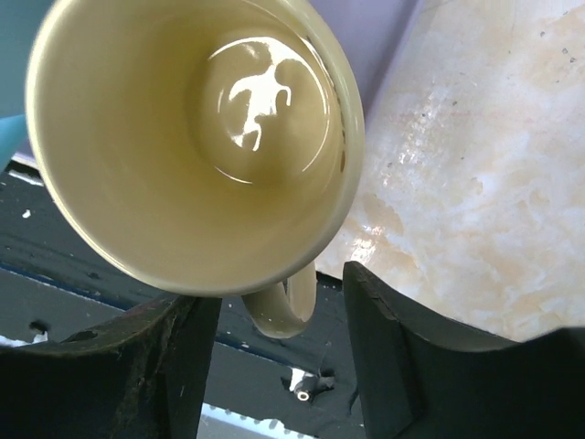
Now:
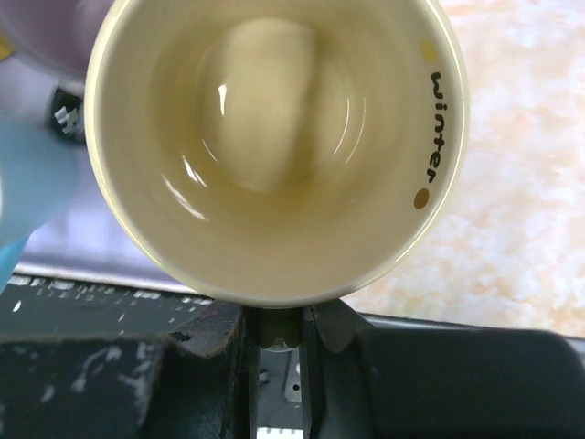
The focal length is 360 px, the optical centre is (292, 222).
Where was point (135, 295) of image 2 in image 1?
hidden
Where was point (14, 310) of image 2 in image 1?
[24, 216]
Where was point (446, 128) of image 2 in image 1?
moved
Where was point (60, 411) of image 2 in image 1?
on the gripper
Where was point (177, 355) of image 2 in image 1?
on the gripper
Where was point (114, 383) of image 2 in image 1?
on the gripper
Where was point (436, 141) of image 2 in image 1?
moved
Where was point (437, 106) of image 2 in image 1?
moved
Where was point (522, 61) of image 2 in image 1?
out of view
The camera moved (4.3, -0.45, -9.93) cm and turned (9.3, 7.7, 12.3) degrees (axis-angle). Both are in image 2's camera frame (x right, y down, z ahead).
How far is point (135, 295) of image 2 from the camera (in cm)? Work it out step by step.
Match in image 1: hidden, so can't triangulate
Estimated depth: about 28.1 cm
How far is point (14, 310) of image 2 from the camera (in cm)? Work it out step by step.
Match in image 1: (24, 216)
Lens distortion: small
With the camera's turn undone = (24, 216) rotated by (-9.3, -7.7, -12.3) degrees = (-56, 349)
Shift in x = -56 - 14 = -70 px
Pixels from centre = -56 - 292 = -348 px
Depth = (focal length * move right - pixels from centre * move ahead) / shift = (360 * 4.3 - (-348) * (-9.93)) / (-70) = (1548 - 3455.64) / (-70) = -1907.64 / (-70) = 27.3 cm
